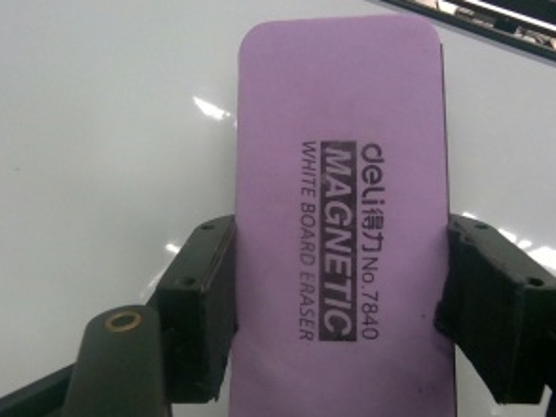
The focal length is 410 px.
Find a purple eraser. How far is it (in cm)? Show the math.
Pixel: (344, 361)
Edge pixels: (238, 233), (444, 233)
Apparent span = 444 − 238 = 206 px
Physical span ≈ 4.8 cm
Depth = focal length × physical span ÷ apparent span = 410 × 4.8 ÷ 206 = 9.6 cm
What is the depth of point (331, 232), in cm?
9.6
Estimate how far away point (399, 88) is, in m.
0.096
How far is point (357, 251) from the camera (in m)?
0.096
